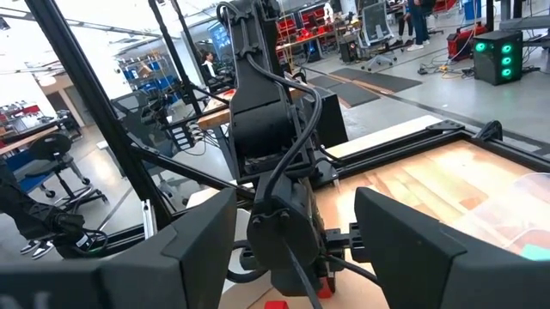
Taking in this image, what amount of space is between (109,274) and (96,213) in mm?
3574

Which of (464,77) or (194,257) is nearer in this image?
(194,257)

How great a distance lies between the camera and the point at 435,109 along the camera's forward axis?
2811 mm

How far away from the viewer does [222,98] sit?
81.10 inches

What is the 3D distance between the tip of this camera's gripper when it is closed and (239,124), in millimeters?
187

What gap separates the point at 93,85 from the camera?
1.746 ft

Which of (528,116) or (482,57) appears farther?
(482,57)

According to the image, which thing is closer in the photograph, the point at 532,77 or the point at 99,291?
the point at 99,291

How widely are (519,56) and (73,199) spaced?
509.8cm

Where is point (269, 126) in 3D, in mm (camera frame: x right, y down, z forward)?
(-4, -26, 276)

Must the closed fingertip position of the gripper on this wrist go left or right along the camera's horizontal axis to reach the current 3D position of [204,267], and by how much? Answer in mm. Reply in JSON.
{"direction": "left", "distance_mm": 27}

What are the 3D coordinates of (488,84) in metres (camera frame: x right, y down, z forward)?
(2.352, -0.742, 2.972)

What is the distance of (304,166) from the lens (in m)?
0.267

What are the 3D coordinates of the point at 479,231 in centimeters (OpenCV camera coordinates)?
(30.2, 11.6, 39.7)

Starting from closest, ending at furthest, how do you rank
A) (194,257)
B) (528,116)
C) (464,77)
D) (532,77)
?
1. (194,257)
2. (528,116)
3. (532,77)
4. (464,77)

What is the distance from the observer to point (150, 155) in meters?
0.594

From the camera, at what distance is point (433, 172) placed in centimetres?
55.4

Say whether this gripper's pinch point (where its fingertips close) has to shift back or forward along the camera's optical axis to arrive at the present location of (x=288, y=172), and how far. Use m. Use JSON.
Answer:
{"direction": "forward", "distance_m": 0.152}

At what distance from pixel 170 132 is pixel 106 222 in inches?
57.10

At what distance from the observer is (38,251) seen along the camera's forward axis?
8.445 ft

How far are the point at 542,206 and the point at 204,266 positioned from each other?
0.534 m

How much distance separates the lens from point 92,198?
127.70 inches

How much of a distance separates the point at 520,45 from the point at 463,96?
2.289 ft

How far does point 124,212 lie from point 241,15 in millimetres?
2966

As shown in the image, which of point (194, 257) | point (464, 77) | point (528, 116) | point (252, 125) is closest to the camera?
point (194, 257)

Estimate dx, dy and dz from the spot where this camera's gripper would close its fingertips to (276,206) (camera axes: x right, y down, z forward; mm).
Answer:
(-8, 27, 122)

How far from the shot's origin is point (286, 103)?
0.280 meters
